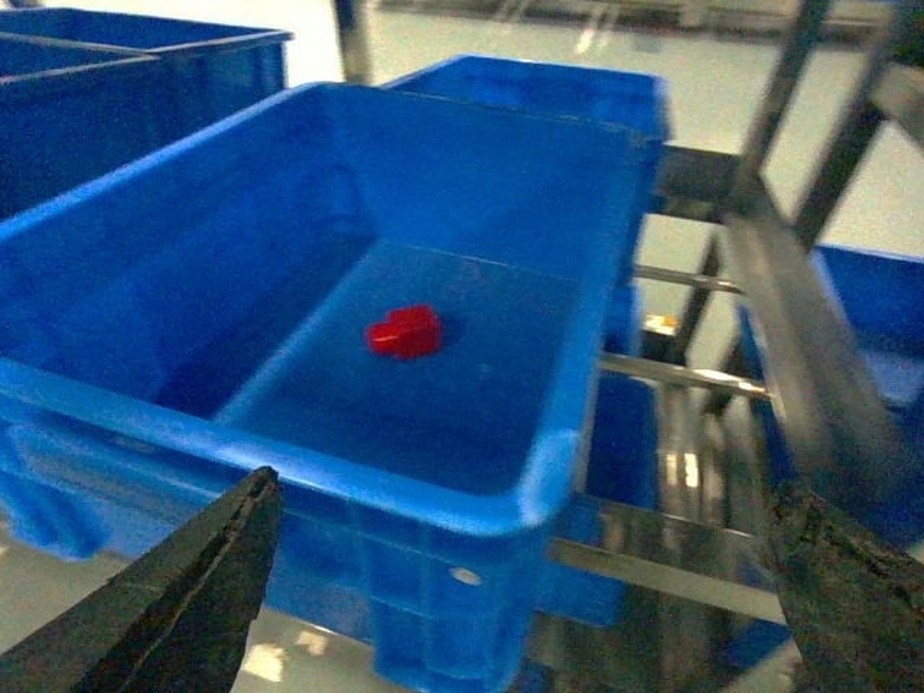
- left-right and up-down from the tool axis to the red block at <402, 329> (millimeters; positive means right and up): [-73, -155]
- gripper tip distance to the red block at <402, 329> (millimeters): 398
